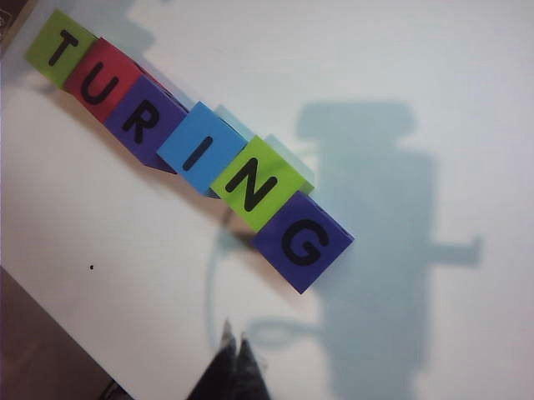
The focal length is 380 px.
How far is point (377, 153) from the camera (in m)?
0.296
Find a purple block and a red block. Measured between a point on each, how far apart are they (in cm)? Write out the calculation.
Purple block: pixel (301, 241), depth ≈ 25.4 cm
Red block: pixel (104, 75), depth ≈ 29.8 cm
Difference across the image ≈ 19.6 cm
Depth difference = 29.8 - 25.4 = 4.4 cm
Straight-line distance = sqrt(difference across the image^2 + depth difference^2) = sqrt(19.6^2 + 4.4^2) = 20.1 cm
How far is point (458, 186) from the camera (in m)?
0.282
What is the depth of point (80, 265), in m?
0.349
